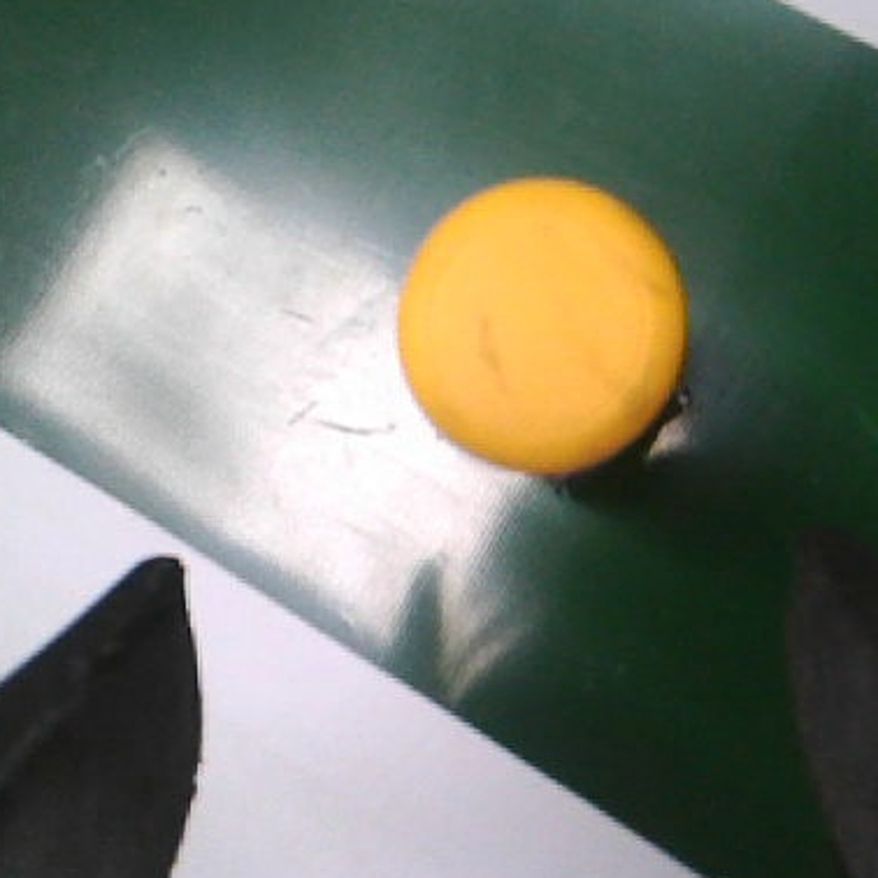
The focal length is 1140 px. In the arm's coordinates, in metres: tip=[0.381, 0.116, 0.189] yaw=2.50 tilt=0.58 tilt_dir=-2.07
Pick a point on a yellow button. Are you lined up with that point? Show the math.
Yellow button: pixel (542, 300)
Where the gripper would land: (556, 604)
Gap right in the picture ≈ 0.004 m
Gap up in the picture ≈ 0.037 m
Picture right, in the arm's axes = (cos(yaw), sin(yaw)) = (cos(2.50), sin(2.50)) = (-0.801, 0.598)
Picture up, in the arm's axes = (-sin(yaw), cos(yaw)) = (-0.598, -0.801)
Move = gap right × picture right + gap up × picture up = 0.004 × (-0.801, 0.598) + 0.037 × (-0.598, -0.801) = (-0.025, -0.027) m
Goal = tip + move = (0.381, 0.116) + (-0.025, -0.027) = (0.356, 0.089) m
Length of the move = √((-0.025)² + (-0.027)²) = 0.037 m
Lined up (within 0.02 m)? 0.037 ≥ 0.02, so no
